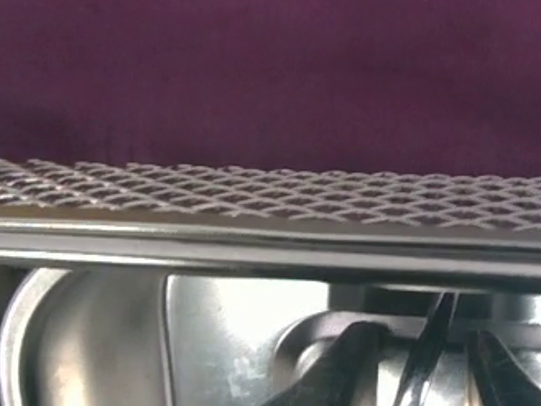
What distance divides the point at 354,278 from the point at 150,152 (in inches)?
3.42

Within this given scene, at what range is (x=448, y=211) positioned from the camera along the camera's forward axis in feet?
0.33

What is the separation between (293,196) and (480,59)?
0.05 meters

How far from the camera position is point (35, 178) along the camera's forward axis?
13.0cm

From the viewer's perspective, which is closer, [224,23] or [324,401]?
[324,401]

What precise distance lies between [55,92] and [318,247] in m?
0.10

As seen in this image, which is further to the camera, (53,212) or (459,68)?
(459,68)

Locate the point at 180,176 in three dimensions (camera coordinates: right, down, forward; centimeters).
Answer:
(-1.5, -0.4, 13.5)

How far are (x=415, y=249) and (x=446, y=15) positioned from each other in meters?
0.07

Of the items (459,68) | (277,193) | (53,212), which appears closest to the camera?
(53,212)

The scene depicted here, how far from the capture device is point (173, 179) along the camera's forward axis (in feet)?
0.43

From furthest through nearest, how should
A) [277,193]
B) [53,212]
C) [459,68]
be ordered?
1. [459,68]
2. [277,193]
3. [53,212]

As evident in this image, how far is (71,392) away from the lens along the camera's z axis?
0.13 metres

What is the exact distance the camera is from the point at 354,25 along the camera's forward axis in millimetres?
142

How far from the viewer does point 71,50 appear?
15.9 centimetres

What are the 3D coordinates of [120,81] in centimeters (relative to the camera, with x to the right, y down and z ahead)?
(-2.9, -2.4, 15.8)

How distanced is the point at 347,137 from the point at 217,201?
1.92 inches

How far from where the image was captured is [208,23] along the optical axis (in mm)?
150

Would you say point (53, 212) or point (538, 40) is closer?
point (53, 212)

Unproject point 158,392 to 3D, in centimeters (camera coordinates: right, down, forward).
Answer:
(-2.3, 4.0, 15.6)

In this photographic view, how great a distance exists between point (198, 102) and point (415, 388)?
0.07 m

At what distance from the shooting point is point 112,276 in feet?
0.46

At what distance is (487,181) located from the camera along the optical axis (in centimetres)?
12.7
